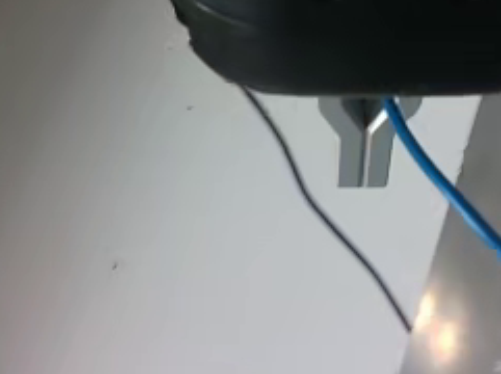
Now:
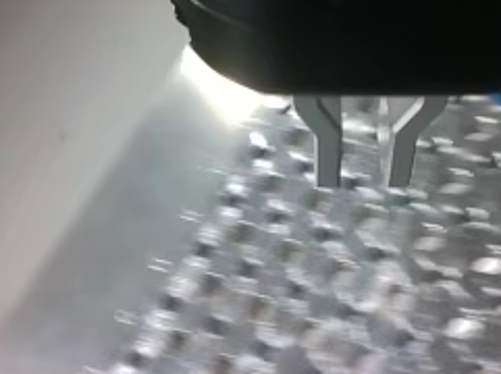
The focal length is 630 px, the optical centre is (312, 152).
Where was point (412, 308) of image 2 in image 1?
out of view
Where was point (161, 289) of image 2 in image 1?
out of view
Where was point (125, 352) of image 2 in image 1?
out of view
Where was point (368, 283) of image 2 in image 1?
out of view
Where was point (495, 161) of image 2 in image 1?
out of view
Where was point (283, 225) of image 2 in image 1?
out of view
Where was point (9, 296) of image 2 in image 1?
out of view
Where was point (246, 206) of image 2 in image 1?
out of view
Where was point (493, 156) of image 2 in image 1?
out of view
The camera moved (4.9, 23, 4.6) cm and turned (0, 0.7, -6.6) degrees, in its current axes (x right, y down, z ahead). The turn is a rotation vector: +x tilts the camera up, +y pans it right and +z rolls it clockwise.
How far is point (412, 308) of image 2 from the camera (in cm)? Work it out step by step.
Match in image 1: out of view, so can't triangulate
Depth by eye ≈ 18.2 cm
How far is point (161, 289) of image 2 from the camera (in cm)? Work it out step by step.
Match in image 1: out of view, so can't triangulate
Depth by eye ≈ 21.5 cm
